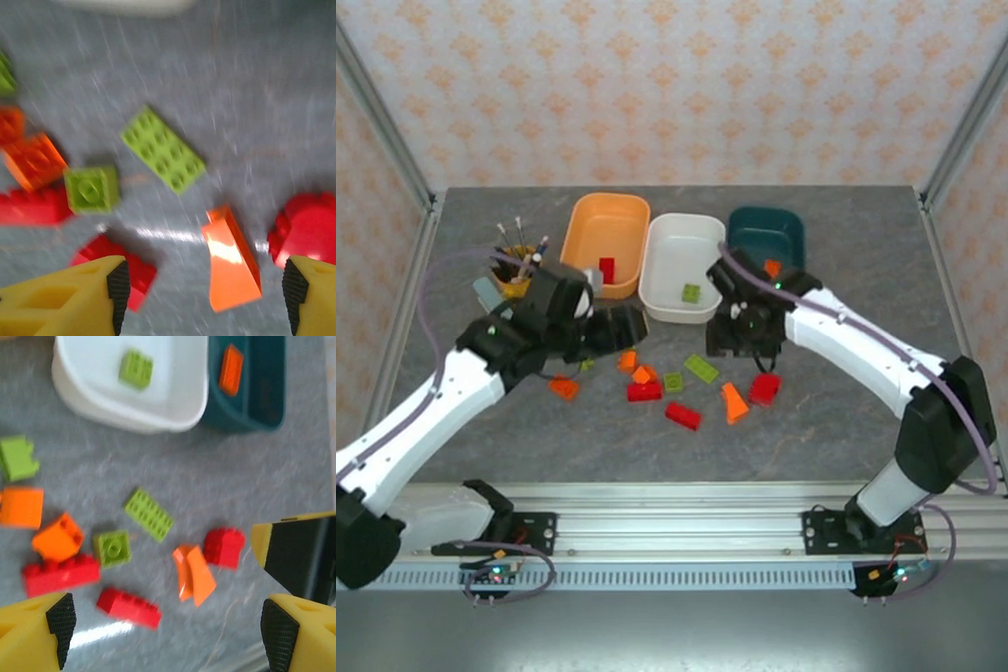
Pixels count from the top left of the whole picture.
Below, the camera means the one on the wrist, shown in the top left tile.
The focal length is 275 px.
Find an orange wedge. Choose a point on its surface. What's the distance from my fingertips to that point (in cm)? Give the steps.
Where the fingertips would meet: at (206, 268), depth ≈ 9.3 cm
Orange wedge: at (230, 262), depth ≈ 19.1 cm
Forward = object depth - fingertip depth = 19.1 - 9.3 = 9.8 cm
Right of the fingertips ≈ 1.7 cm
Down from the fingertips ≈ 3.3 cm
Straight-line distance = sqrt(forward^2 + right^2 + down^2) = sqrt(9.8^2 + 1.7^2 + 3.3^2) = 10.5 cm
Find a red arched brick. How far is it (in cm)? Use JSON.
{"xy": [318, 231], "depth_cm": 17.8}
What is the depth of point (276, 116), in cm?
19.9
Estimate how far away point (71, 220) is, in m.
0.239
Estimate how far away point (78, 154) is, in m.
0.226
